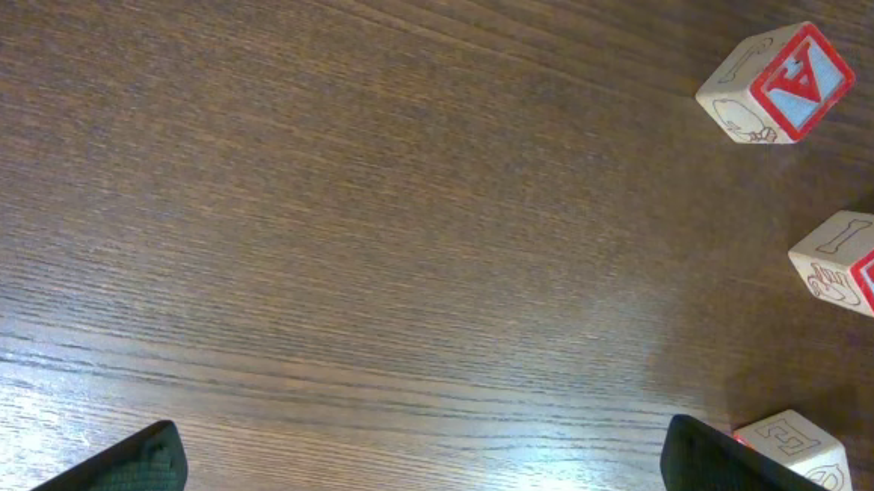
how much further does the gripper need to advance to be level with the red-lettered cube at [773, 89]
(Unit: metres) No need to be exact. approx. 0.11 m
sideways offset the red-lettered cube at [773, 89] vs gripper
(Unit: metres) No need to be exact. 0.12 m to the right
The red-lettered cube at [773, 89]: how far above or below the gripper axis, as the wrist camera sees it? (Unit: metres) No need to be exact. 0.05 m up
